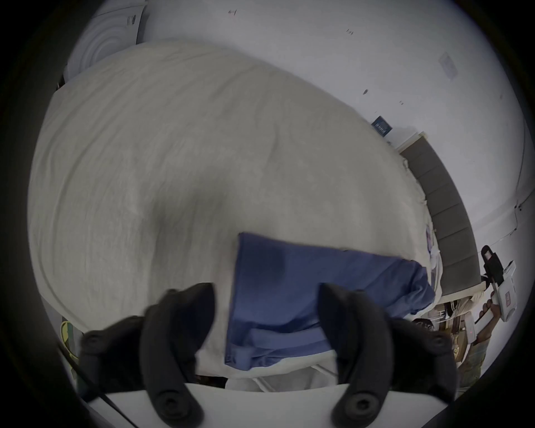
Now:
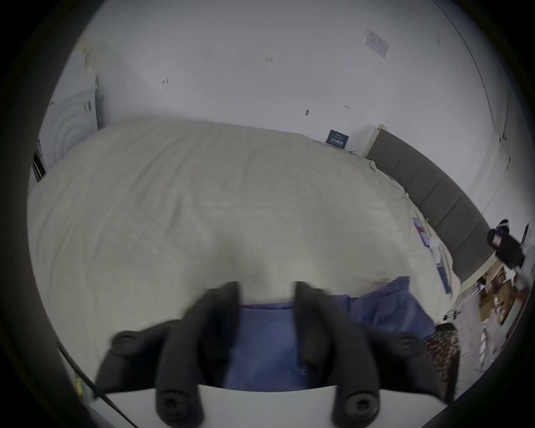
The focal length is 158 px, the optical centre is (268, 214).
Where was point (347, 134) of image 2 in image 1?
[391, 126]
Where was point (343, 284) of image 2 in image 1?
[388, 249]
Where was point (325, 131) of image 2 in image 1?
[374, 115]
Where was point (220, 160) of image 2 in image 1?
[300, 105]
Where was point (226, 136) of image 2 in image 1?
[295, 84]
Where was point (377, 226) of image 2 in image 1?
[405, 216]
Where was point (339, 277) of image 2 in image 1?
[387, 243]
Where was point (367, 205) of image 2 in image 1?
[400, 196]
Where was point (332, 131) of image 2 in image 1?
[380, 117]
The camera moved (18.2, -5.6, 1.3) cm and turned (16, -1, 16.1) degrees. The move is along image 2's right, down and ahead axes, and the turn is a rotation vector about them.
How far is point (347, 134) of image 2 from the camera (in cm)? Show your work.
Match in image 1: (391, 126)
Lens distortion: too large to triangulate
Depth by eye ~ 103.4 cm
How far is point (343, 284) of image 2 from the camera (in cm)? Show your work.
Match in image 1: (388, 249)
Lens distortion: too large to triangulate
Depth by eye ~ 27.2 cm
